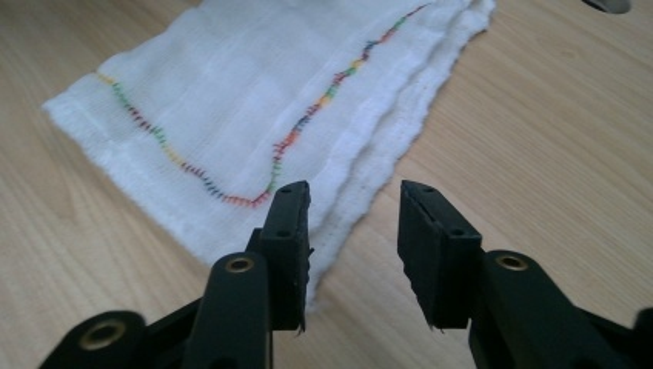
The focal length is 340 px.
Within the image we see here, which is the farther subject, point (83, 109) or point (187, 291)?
point (83, 109)

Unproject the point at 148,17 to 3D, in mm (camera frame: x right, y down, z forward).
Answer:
(-108, -103, 203)

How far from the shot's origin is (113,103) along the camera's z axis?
16.7 cm

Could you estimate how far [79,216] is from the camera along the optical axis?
0.14m

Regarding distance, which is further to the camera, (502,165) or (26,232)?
(502,165)

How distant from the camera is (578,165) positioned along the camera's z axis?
187 mm

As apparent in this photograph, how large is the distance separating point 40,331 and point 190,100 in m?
0.12

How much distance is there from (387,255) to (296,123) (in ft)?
0.27

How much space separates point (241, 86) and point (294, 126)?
39 millimetres

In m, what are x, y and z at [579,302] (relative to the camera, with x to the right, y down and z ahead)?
(0.115, 0.053, 0.149)

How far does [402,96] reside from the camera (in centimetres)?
19.4

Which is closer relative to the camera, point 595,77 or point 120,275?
point 120,275

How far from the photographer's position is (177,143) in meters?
0.16

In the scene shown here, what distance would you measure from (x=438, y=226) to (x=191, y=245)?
10.6 cm

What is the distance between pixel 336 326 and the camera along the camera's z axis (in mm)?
133

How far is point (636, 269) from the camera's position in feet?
0.53

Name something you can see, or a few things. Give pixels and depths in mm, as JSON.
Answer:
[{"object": "cloth", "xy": [385, 154], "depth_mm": 175}]

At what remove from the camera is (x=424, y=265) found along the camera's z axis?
0.258 feet
